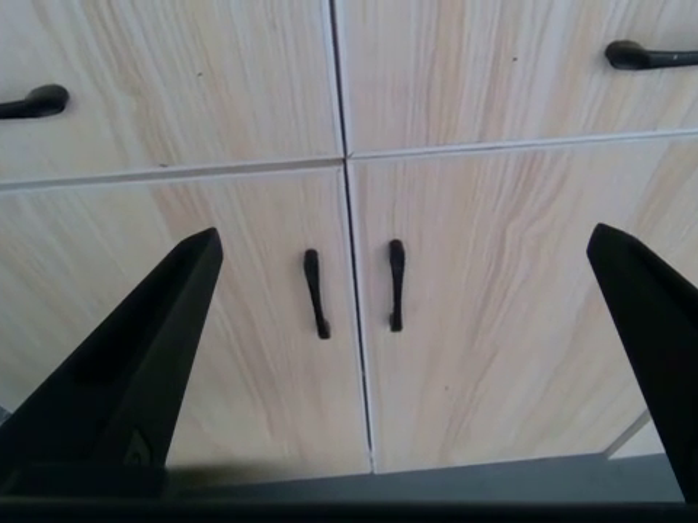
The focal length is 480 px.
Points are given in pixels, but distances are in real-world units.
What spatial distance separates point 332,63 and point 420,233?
16.9 centimetres

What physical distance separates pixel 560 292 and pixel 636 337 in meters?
0.433

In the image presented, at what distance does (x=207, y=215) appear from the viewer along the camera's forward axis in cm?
36.6

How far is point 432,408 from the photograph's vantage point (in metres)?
0.683

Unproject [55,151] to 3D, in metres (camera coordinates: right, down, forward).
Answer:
(-0.185, -0.070, 0.312)

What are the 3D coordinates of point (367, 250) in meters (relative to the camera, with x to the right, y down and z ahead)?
(0.018, -0.009, 0.414)

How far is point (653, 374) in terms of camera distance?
0.093m

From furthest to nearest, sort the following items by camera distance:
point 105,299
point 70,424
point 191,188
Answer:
point 105,299, point 191,188, point 70,424

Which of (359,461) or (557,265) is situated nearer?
(557,265)

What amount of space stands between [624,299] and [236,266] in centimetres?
34.7

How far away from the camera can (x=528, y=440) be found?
83.5cm

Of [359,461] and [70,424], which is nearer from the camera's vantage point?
[70,424]

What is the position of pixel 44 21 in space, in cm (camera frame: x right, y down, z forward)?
(-15.7, -12.5, 25.4)

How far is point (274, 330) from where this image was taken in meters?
0.495

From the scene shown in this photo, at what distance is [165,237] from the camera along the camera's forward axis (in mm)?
379

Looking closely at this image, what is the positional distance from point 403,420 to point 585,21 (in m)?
0.587

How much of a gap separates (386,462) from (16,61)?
80.7 centimetres

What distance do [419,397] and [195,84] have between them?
1.640 feet

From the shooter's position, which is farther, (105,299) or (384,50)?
(105,299)

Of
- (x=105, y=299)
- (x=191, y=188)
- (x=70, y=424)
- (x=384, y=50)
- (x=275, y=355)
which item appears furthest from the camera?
(x=275, y=355)

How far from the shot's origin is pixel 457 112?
31.9 centimetres

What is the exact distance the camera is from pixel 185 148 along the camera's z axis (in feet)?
1.049

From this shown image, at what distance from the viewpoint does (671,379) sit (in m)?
0.087
